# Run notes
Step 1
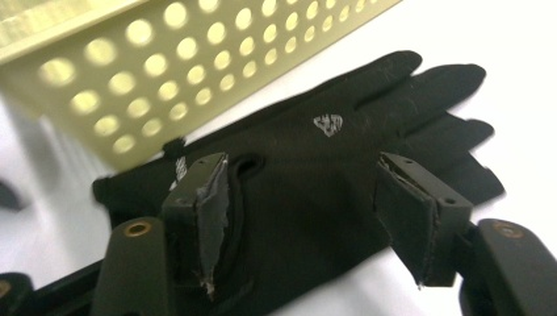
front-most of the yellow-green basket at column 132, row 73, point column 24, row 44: point column 24, row 44
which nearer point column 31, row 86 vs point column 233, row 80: point column 31, row 86
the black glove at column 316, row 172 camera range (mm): 134
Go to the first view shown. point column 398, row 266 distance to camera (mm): 123
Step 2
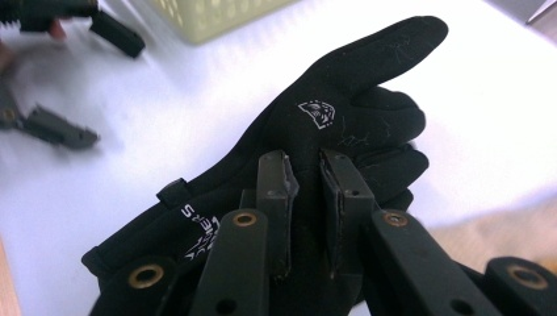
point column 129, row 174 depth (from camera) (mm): 203
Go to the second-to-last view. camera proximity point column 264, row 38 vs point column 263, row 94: point column 264, row 38
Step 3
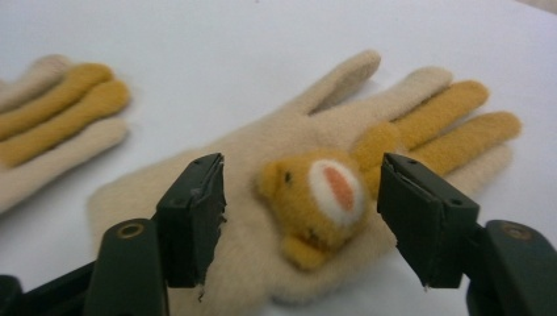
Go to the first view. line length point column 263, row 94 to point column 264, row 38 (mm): 36
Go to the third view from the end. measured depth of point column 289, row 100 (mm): 170
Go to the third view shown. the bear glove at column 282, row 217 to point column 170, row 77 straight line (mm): 118
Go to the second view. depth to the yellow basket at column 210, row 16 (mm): 243
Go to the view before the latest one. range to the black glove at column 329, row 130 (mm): 134
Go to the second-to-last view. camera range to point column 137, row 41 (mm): 238
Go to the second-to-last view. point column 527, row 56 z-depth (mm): 292
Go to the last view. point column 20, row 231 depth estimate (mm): 122
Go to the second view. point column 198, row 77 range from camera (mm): 247
